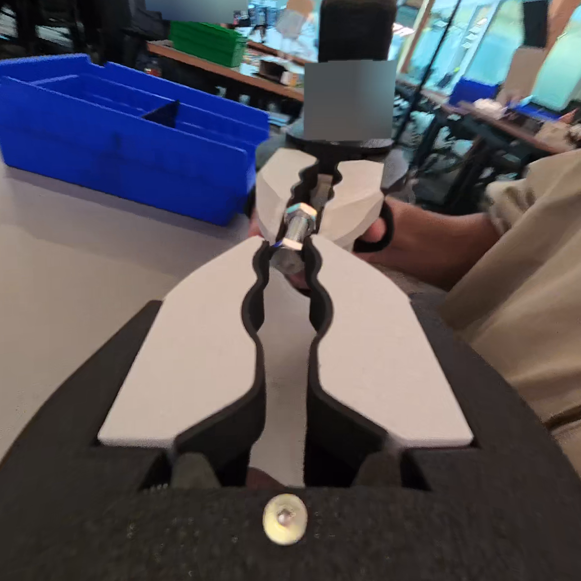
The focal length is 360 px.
what is distance of the blue bin located at (121,143) to the camera
Answer in a sentence. Relative to the camera, the blue bin located at (121,143) sits at a depth of 0.376m.
Find the depth of the hex nut located at (301,208). Answer in a sentence. The estimated depth of the hex nut located at (301,208) from the camera is 0.147m.
When you look at this photo, can you tell me which of the two, the surface at (275,63) or the surface at (143,138), is positioned farther away from the camera that took it? Answer in a sentence. When the surface at (275,63) and the surface at (143,138) are compared by camera distance, the farther is the surface at (275,63).
What is the depth value of the surface at (24,255)? Answer in a sentence. The estimated depth of the surface at (24,255) from the camera is 0.309m.
What's the depth to the surface at (563,204)? Tell me briefly. The depth at the surface at (563,204) is 0.329m.
